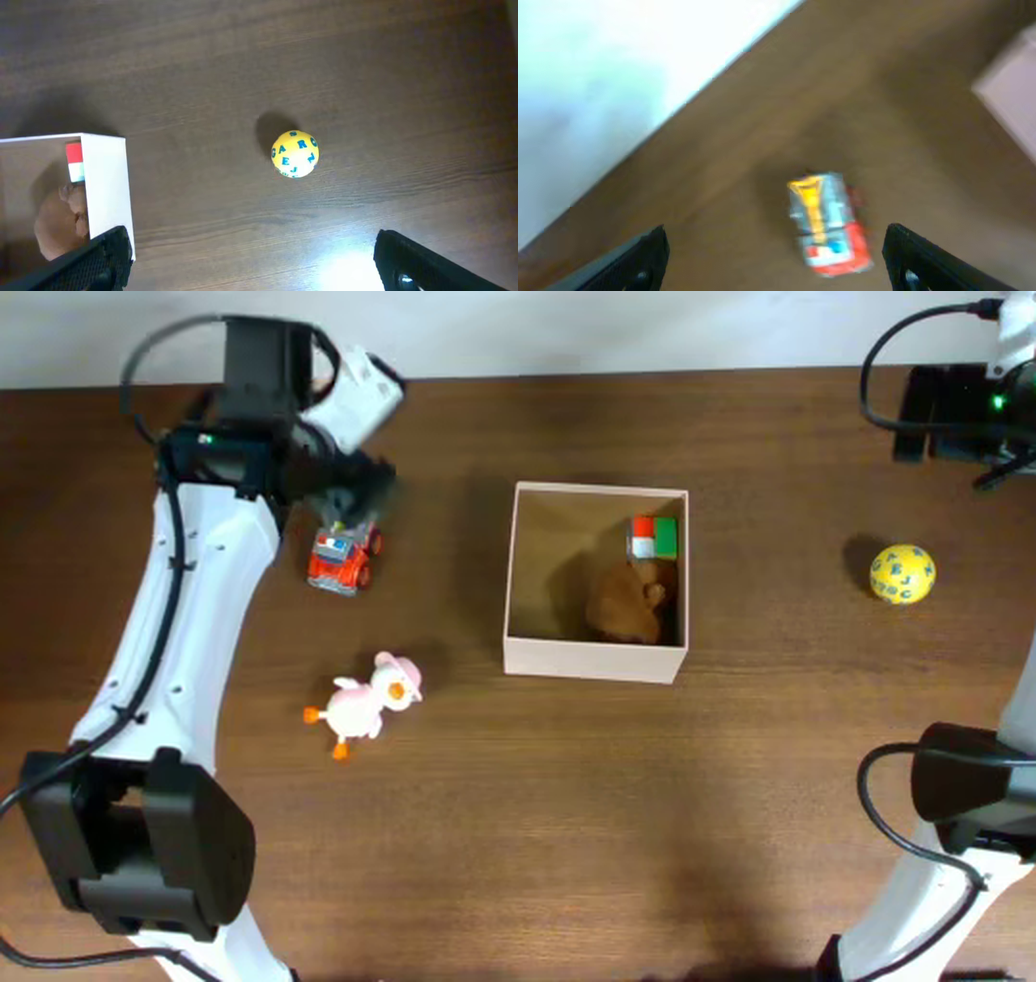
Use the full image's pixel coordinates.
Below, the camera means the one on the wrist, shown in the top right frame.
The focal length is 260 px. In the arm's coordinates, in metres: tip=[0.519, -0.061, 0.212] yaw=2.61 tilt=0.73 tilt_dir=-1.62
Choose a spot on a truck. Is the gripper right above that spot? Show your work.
Truck: pixel (829, 223)
Spot straight below the gripper: (843, 211)
Offset right in the image: about -0.011 m
Offset up in the image: about -0.010 m
Image right, in the arm's axes = (cos(yaw), sin(yaw)) = (cos(2.61), sin(2.61)) = (-0.862, 0.507)
Image up, in the arm's axes = (-sin(yaw), cos(yaw)) = (-0.507, -0.862)
Move = offset right * image right + offset up * image up = -0.011 * (-0.862, 0.507) + (-0.010) * (-0.507, -0.862) = (0.015, 0.003) m
New position = tip + move = (0.519, -0.061) + (0.015, 0.003) = (0.534, -0.058) m
Length of the move = sqrt(0.015^2 + 0.003^2) = 0.015 m
Lined up (within 0.02 m)? 0.015 < 0.02, so yes
